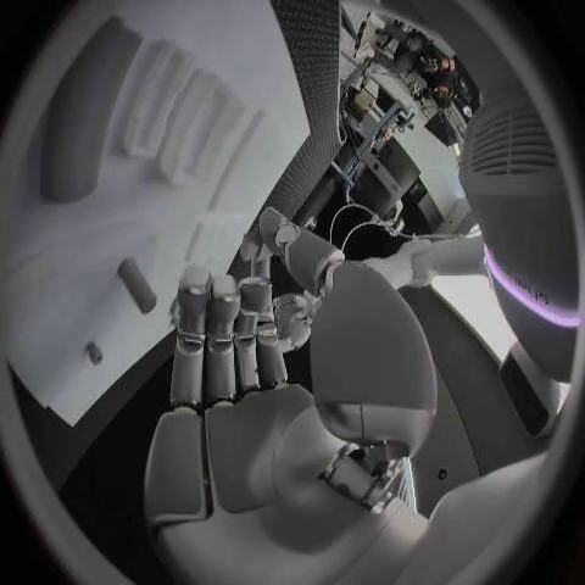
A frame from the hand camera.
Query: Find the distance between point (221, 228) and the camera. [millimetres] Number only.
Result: 229
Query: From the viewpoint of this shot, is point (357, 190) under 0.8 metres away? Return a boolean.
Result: false
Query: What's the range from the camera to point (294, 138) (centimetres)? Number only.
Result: 22.4
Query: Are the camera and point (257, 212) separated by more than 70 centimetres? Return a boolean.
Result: false
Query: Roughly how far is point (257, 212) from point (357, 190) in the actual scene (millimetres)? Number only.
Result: 1102
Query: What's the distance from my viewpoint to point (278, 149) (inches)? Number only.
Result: 8.3
